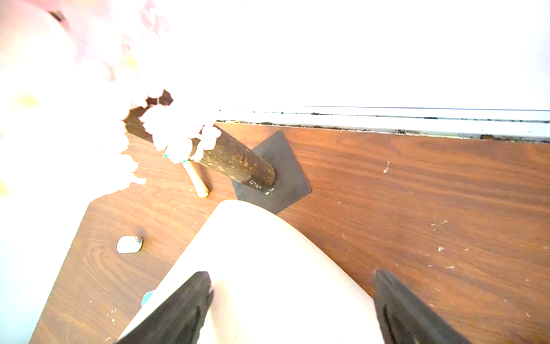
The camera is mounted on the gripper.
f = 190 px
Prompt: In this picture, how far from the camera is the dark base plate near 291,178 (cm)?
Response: Relative to the camera, the dark base plate near 291,178 sits at a depth of 36.6 cm.

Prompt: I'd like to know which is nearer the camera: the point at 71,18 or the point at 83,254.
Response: Between the point at 71,18 and the point at 83,254, the one more in the foreground is the point at 71,18.

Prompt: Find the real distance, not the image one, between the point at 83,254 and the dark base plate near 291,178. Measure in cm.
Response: The Euclidean distance from the point at 83,254 to the dark base plate near 291,178 measures 62.8 cm.

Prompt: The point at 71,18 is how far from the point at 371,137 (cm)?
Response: The point at 71,18 lies at a distance from the point at 371,137 of about 34.9 cm.

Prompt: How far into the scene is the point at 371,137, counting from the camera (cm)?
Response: The depth of the point at 371,137 is 33.3 cm.

